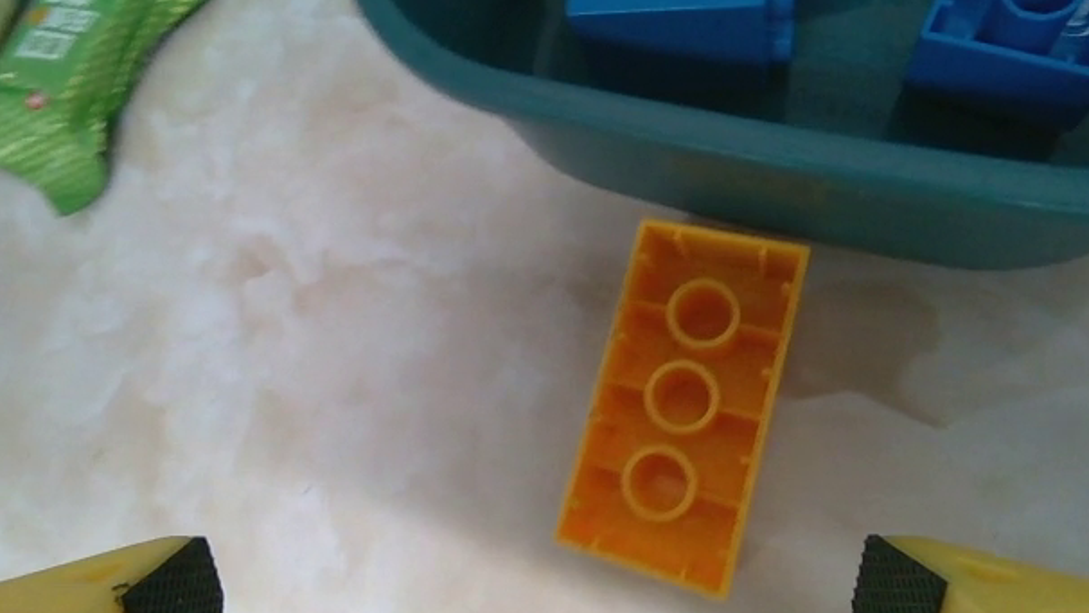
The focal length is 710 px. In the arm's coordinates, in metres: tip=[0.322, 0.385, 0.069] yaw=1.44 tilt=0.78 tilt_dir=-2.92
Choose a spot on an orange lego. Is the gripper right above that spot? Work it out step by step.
Orange lego: at (656, 504)
Spot straight below the gripper: (604, 554)
Offset right in the picture ≈ 0.009 m
Offset up in the picture ≈ 0.009 m
Picture right, in the arm's axes = (cos(yaw), sin(yaw)) = (cos(1.44), sin(1.44)) = (0.130, 0.991)
Picture up, in the arm's axes = (-sin(yaw), cos(yaw)) = (-0.991, 0.130)
Move = offset right · picture right + offset up · picture up = 0.009 · (0.130, 0.991) + 0.009 · (-0.991, 0.130) = (-0.008, 0.010) m
Goal = tip + move = (0.322, 0.385) + (-0.008, 0.010) = (0.314, 0.395) m
Distance to move = √((-0.008)² + 0.010²) = 0.013 m
Lined up (within 0.02 m)? 0.013 < 0.02, so yes
